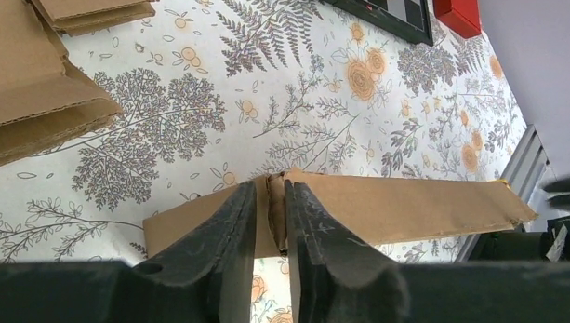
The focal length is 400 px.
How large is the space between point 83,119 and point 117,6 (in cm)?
6.0

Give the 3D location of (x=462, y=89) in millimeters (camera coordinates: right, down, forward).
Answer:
(250, -101, 560)

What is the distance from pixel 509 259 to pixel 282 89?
1.109 ft

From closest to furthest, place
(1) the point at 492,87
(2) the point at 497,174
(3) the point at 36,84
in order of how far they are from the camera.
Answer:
1. (3) the point at 36,84
2. (2) the point at 497,174
3. (1) the point at 492,87

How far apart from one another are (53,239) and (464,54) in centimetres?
57.3

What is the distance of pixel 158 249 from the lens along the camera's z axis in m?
0.232

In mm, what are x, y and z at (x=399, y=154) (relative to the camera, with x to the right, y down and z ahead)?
(123, -8, 433)

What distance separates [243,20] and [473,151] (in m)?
0.378

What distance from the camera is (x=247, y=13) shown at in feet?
1.087

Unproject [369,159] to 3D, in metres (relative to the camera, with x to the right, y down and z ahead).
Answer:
(0.084, -0.002, 0.399)

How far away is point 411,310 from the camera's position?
32mm

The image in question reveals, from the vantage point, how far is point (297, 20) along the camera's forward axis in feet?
1.207

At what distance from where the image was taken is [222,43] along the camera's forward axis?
1.013 feet

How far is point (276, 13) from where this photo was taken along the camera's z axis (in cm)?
35.3

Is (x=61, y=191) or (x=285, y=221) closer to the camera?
(x=285, y=221)

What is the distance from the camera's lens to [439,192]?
0.687ft

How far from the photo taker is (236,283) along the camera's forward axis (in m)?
0.094

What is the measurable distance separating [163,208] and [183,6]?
0.150m

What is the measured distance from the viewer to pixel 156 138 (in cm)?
26.2

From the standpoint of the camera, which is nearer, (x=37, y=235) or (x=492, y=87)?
(x=37, y=235)

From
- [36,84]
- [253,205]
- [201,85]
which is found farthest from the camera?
[201,85]

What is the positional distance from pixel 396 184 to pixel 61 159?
7.19 inches
